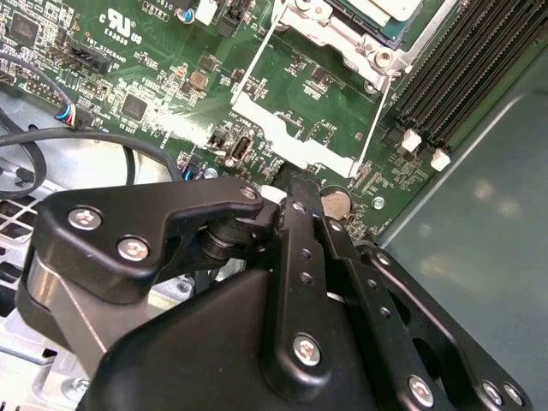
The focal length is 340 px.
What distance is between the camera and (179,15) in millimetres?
151

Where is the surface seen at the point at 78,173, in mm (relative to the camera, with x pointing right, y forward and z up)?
(-120, 208, 19)

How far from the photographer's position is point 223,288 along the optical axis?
0.075 meters

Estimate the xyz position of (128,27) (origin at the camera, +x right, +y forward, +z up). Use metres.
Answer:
(-0.068, 0.160, 0.084)

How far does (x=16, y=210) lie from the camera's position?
191 mm

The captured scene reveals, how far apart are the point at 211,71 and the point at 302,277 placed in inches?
4.98

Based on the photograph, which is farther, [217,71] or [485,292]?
[217,71]

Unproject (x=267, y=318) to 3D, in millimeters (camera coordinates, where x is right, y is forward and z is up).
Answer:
(-1, 70, -24)

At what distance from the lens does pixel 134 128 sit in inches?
7.19

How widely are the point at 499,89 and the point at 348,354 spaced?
0.171m

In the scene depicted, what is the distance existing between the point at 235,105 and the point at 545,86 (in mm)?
146

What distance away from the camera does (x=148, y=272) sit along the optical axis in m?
0.067

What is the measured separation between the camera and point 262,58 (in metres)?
0.168

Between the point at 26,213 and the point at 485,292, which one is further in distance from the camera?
the point at 26,213

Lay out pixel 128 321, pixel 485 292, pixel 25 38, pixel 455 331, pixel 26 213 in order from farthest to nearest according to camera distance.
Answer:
pixel 26 213
pixel 25 38
pixel 485 292
pixel 455 331
pixel 128 321

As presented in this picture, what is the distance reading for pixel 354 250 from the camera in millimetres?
117

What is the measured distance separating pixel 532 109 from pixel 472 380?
14.0 cm

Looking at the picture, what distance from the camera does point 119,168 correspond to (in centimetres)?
20.6

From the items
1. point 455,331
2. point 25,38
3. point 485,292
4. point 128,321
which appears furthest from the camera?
point 25,38

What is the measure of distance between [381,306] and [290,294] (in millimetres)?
27

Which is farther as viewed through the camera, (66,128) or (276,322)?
(66,128)

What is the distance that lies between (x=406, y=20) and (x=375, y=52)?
1.9 cm

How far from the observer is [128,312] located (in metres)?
0.066
